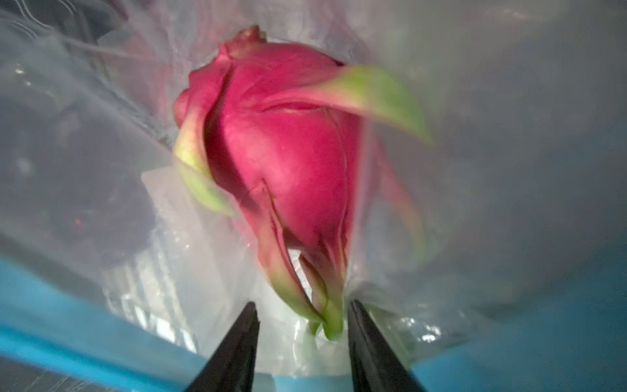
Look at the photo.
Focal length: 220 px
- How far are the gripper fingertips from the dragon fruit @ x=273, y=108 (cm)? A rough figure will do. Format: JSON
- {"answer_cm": 8}
